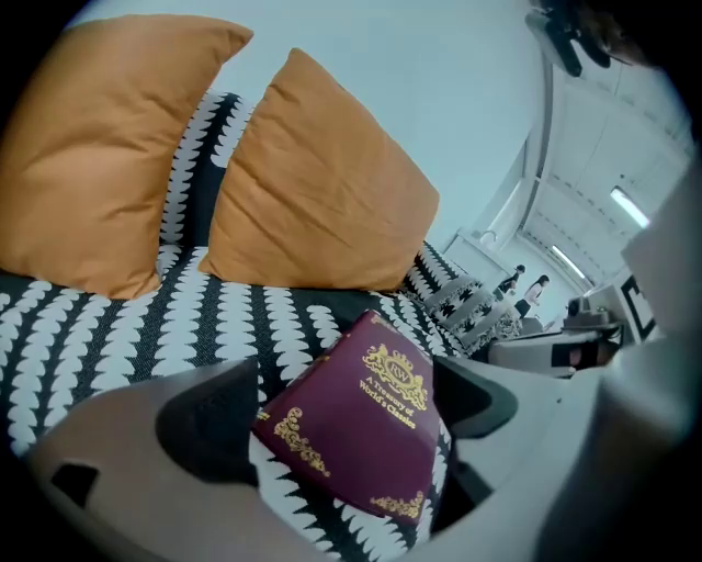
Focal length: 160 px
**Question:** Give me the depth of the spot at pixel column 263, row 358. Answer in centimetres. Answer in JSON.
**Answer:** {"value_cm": 16.7}

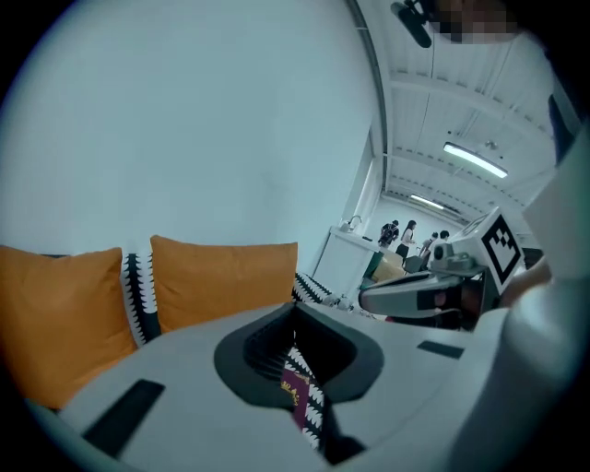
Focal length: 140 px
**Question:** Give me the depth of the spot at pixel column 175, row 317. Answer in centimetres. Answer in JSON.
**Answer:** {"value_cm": 23.2}

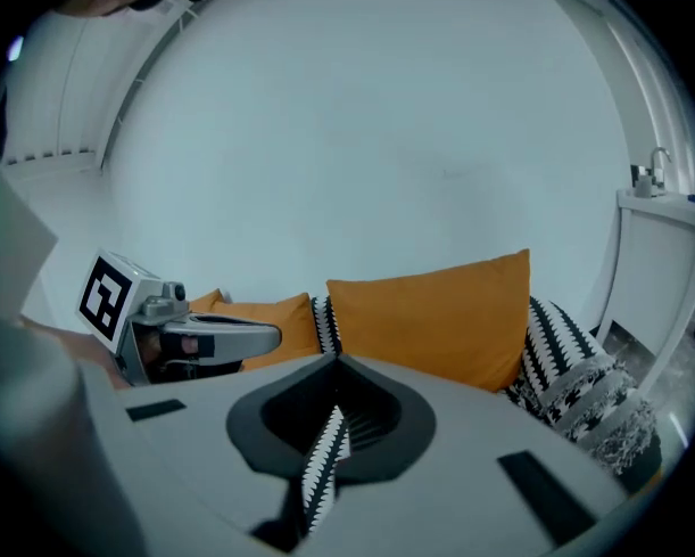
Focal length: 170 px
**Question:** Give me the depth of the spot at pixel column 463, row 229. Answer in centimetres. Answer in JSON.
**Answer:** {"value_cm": 45.8}

